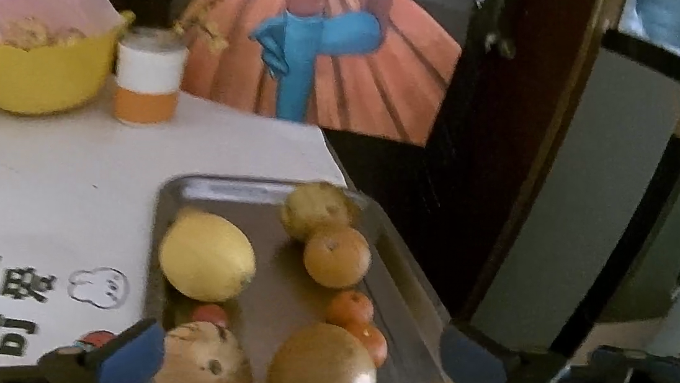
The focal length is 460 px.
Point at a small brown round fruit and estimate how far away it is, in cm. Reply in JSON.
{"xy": [337, 254], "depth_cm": 32.6}
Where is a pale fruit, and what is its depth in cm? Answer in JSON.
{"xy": [206, 257], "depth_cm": 27.7}
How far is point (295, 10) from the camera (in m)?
0.821
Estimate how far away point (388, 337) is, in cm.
30.8
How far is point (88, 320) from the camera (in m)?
0.256
